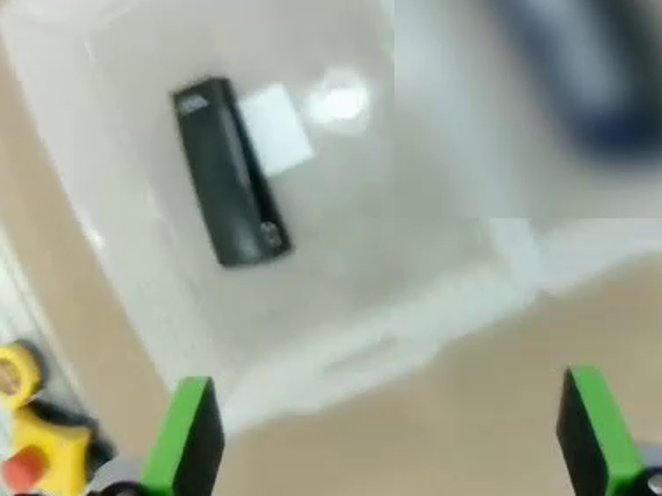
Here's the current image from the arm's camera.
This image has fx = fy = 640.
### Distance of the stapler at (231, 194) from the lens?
36.3 centimeters

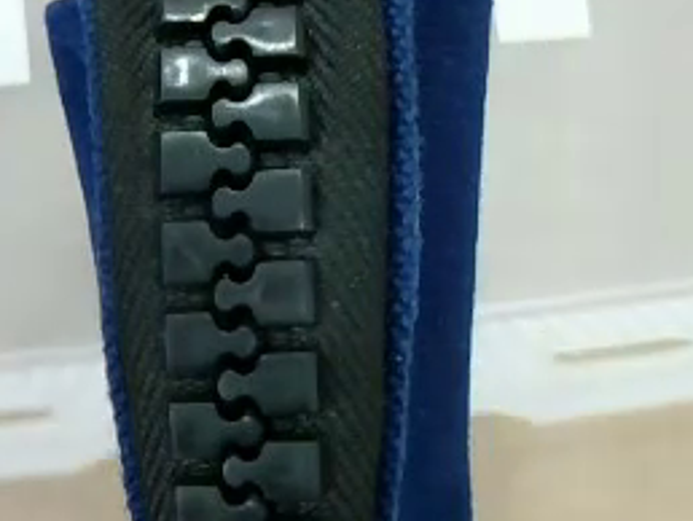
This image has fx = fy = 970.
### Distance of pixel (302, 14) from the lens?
7.1 centimeters

